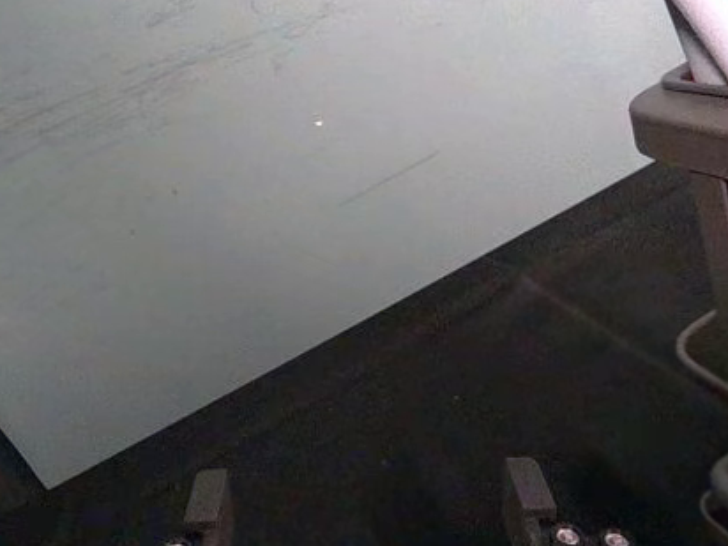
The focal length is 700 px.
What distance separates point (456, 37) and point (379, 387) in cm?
40.6

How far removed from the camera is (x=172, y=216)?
0.663 m

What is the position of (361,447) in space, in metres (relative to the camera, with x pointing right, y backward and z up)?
(-0.002, -0.419, -0.102)

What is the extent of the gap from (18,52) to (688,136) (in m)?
0.537

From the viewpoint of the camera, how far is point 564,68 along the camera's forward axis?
75.6 centimetres

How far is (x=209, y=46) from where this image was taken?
0.619 metres

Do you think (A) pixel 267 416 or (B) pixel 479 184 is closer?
(A) pixel 267 416

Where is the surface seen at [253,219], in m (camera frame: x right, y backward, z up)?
(-0.111, -0.693, 0.054)

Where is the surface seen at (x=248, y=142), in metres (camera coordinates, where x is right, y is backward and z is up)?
(-0.112, -0.663, 0.127)

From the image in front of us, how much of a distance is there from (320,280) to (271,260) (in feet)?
0.197

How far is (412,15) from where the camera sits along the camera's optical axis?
26.55 inches

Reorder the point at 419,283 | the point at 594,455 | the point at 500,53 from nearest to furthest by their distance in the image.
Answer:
the point at 594,455
the point at 500,53
the point at 419,283

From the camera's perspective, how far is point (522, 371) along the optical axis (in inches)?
16.89

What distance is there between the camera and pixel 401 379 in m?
0.455

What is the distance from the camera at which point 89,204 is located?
63.2 centimetres

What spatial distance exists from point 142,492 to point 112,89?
1.138 ft

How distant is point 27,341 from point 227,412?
281 millimetres

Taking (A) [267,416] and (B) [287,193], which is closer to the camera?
(A) [267,416]

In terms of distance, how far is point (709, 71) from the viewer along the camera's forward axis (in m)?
0.253

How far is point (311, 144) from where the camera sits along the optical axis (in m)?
0.686

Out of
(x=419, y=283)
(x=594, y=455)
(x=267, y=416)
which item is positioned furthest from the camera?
(x=419, y=283)

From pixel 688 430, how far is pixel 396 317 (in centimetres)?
20.6

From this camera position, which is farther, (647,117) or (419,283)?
(419,283)
